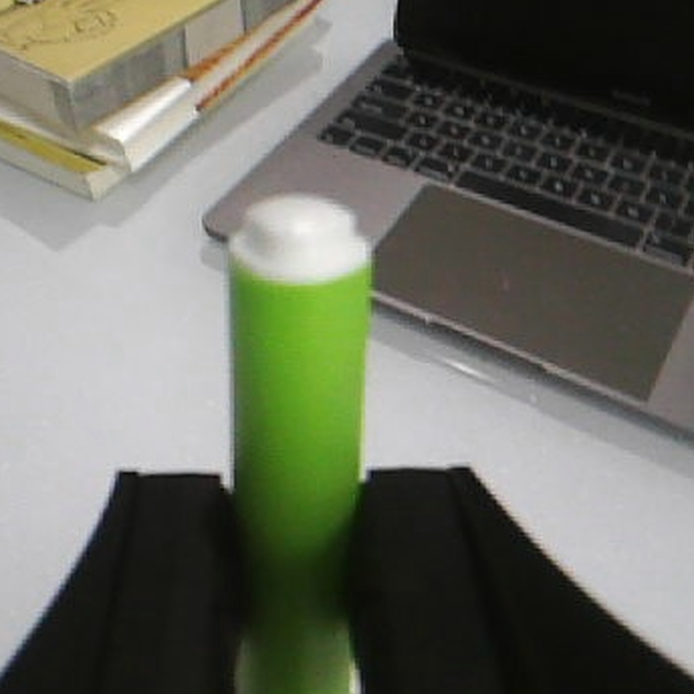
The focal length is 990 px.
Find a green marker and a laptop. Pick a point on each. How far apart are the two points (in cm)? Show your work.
Green marker: at (299, 255), depth ≈ 9.4 cm
Laptop: at (628, 158), depth ≈ 52.6 cm
Gap in the image plane ≈ 19.3 cm
Depth gap = 52.6 - 9.4 = 43.2 cm
Straight-line distance = √(gap in the image plane² + depth gap²) = √(19.3² + 43.2²) = 47.3 cm
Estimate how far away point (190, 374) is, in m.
0.428
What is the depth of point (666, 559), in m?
0.364
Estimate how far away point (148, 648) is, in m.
0.084
